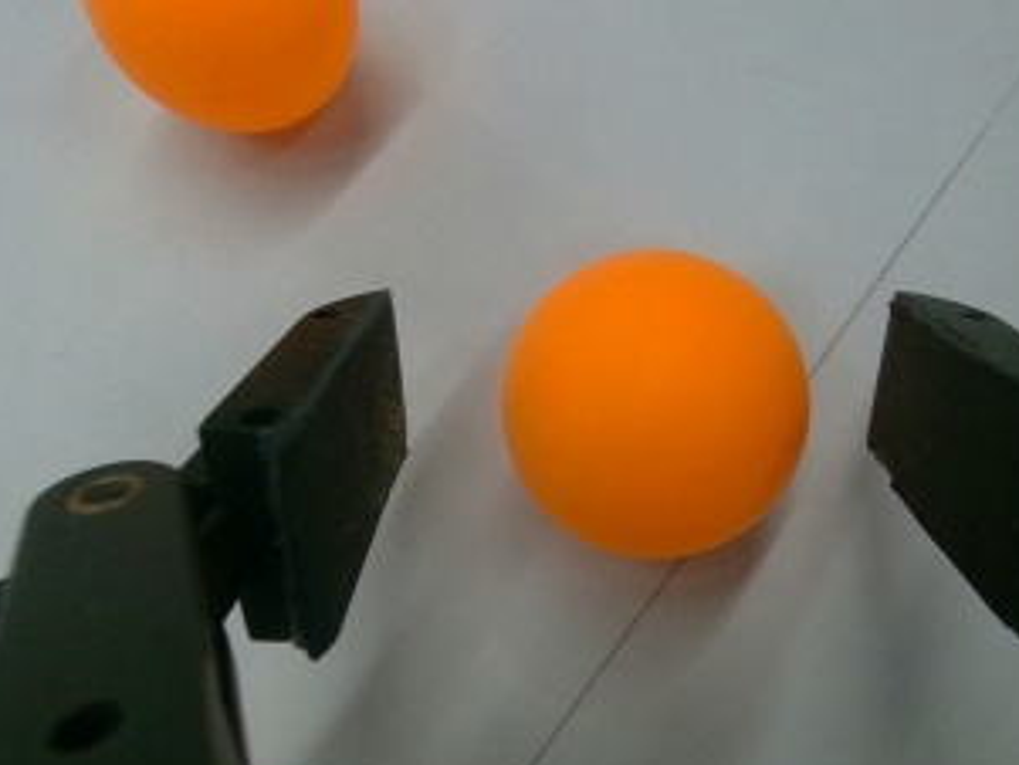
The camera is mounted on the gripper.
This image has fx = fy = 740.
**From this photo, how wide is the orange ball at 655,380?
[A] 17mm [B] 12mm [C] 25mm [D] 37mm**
D

